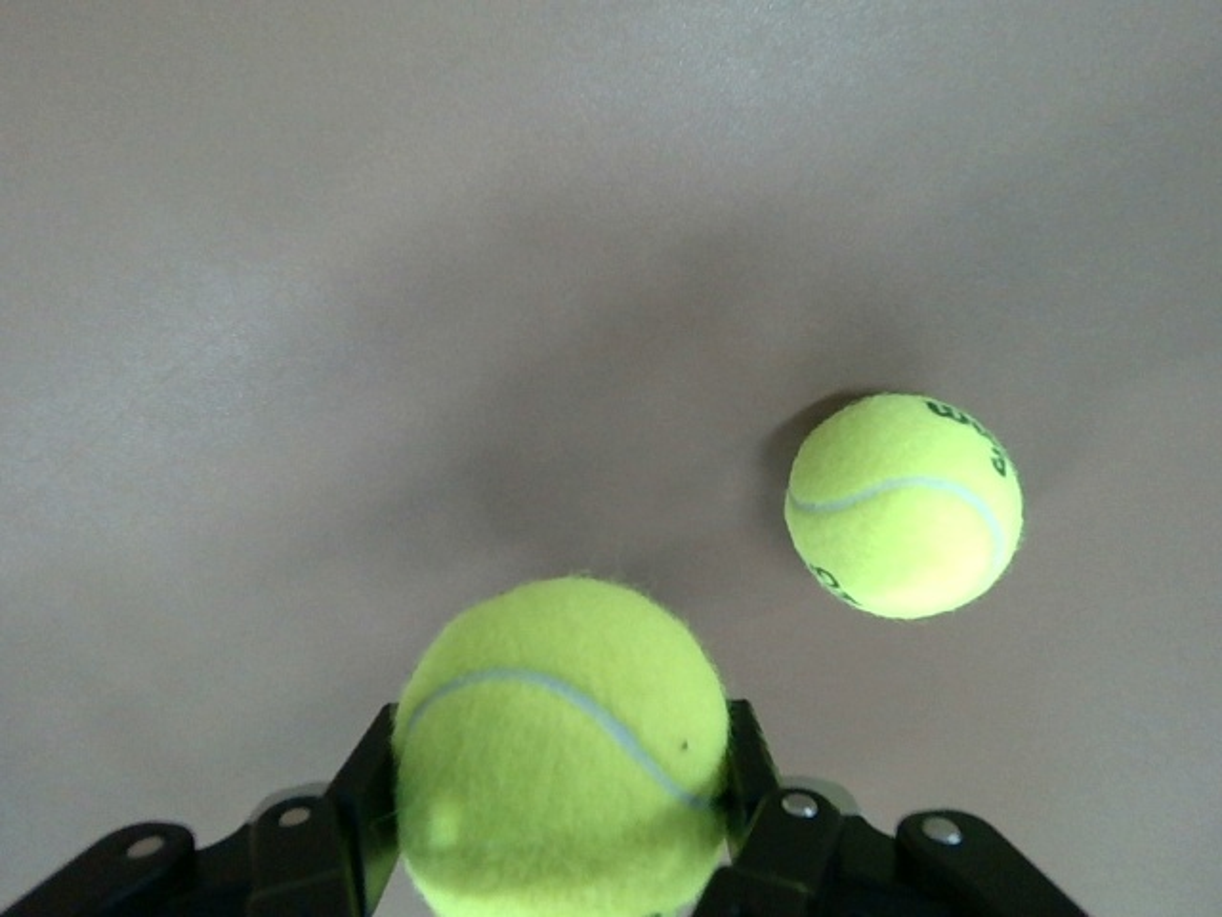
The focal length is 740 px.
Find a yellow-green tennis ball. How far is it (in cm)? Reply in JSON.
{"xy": [562, 717], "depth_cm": 12.2}
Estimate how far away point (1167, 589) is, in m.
0.263
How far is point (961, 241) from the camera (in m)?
0.222
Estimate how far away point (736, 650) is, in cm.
29.2
